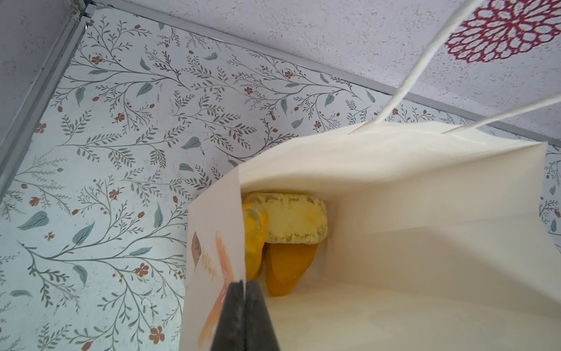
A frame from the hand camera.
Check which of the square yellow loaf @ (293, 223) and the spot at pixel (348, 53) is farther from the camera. spot at pixel (348, 53)
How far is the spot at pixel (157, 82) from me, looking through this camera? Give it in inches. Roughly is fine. 14
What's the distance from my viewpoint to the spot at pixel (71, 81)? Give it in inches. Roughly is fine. 12
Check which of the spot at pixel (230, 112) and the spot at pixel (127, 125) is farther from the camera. spot at pixel (230, 112)
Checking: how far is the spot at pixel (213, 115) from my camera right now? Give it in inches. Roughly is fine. 15
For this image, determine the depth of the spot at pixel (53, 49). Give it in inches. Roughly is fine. 14
